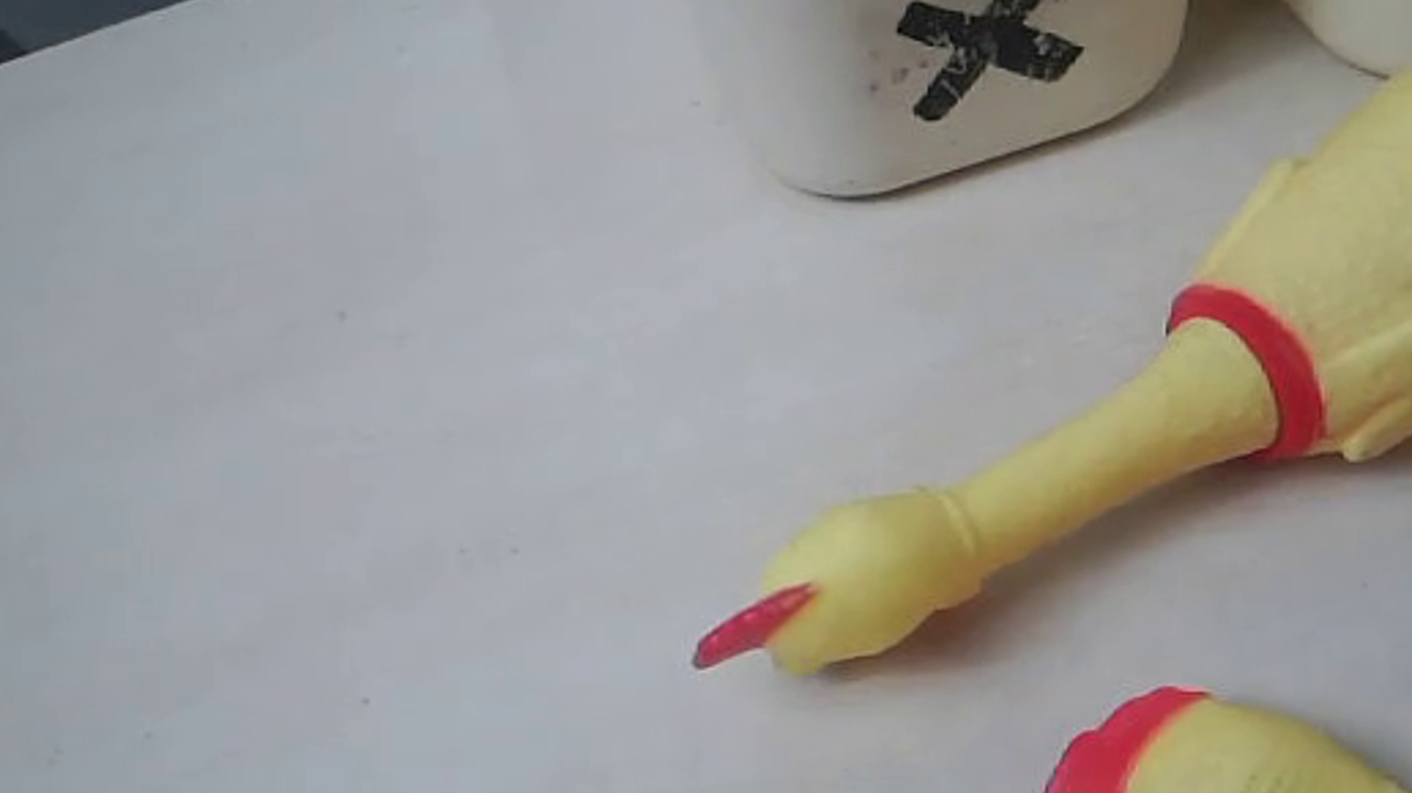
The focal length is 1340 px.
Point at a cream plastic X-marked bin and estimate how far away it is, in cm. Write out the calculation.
Pixel: (866, 88)
Opposite edges: (721, 88), (1150, 88)
Apparent span = 1150 - 721 = 429 px
True span ≈ 14.2 cm
Distance from the camera = focal length * true span / apparent span = 1340 * 14.2 / 429 = 44.4 cm
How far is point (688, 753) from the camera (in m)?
0.365
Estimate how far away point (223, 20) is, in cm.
56.5
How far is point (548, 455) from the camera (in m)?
0.424
